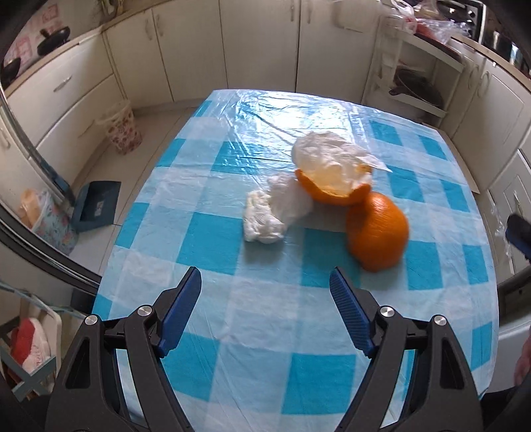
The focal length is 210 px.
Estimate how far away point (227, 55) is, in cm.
75.7
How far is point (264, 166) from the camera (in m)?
0.23
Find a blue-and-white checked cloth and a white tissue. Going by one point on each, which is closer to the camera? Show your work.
Blue-and-white checked cloth: pixel (264, 356), depth ≈ 12.8 cm
White tissue: pixel (273, 209), depth ≈ 18.1 cm
Compare the depths: 12.8 < 18.1
Closer: blue-and-white checked cloth
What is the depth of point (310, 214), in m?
0.19
